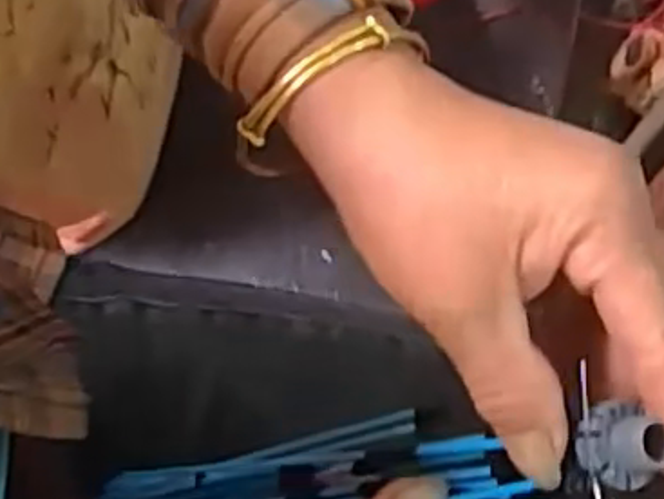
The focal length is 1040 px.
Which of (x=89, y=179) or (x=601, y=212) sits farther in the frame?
(x=89, y=179)

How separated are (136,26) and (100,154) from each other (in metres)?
0.10

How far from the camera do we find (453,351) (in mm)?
273

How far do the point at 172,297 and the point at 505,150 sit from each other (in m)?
0.29

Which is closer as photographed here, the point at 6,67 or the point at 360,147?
the point at 360,147

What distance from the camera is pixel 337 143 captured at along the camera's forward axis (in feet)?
0.91

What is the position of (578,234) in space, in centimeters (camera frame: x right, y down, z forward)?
(6.2, -0.4, 25.9)

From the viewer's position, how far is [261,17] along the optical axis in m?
0.29

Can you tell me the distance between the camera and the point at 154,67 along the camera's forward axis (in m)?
0.85

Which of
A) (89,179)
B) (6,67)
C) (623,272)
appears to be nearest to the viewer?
(623,272)

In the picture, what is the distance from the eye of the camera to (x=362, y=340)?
0.52 metres

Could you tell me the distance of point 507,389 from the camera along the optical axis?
0.27 meters

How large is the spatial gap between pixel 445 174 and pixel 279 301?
287 mm

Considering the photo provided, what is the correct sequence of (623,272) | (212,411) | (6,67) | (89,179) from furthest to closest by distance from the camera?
(89,179) > (6,67) > (212,411) > (623,272)

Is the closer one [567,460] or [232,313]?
[567,460]

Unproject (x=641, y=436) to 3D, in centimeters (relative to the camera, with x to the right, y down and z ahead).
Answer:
(8.1, 4.9, 26.8)

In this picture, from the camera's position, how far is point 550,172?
25.9cm

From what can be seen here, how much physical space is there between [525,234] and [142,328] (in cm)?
29.1

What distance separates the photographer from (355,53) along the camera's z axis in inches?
11.25

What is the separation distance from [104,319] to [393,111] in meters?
0.28

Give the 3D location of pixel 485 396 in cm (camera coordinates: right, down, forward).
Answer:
(4.1, 3.9, 27.3)

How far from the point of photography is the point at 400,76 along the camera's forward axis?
0.28 metres

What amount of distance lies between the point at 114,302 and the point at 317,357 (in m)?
0.10
